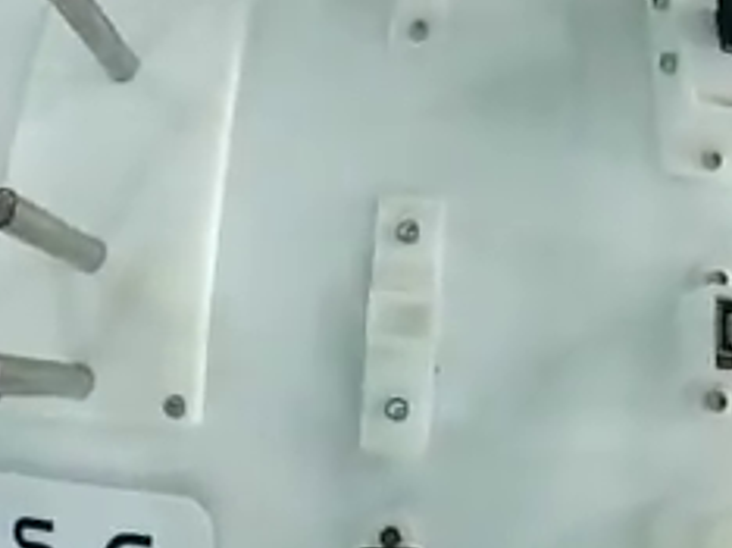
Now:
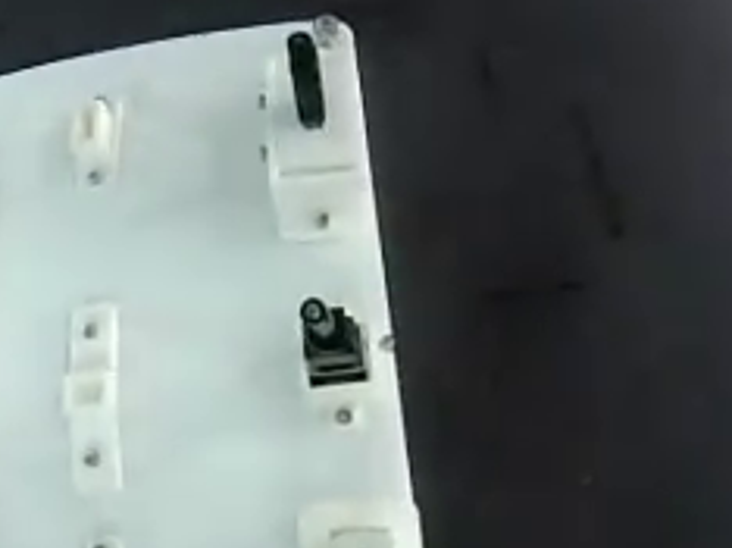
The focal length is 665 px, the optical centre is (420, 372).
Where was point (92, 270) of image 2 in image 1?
[407, 153]
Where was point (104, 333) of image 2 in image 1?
[428, 240]
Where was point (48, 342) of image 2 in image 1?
[327, 239]
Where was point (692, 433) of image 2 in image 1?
out of view
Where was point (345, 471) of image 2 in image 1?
[708, 468]
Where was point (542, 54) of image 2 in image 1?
out of view
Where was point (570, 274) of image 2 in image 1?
out of view
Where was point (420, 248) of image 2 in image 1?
out of view
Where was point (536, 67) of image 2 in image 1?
out of view
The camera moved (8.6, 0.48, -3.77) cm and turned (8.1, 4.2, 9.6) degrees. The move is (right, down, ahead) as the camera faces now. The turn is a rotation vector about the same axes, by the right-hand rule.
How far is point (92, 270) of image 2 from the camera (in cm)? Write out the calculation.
Match in image 1: (407, 153)
Lens distortion: too large to triangulate
Depth by eye ~ 19.7 cm
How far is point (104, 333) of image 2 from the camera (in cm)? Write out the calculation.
Match in image 1: (428, 240)
Lens distortion: too large to triangulate
Depth by eye ~ 19.1 cm
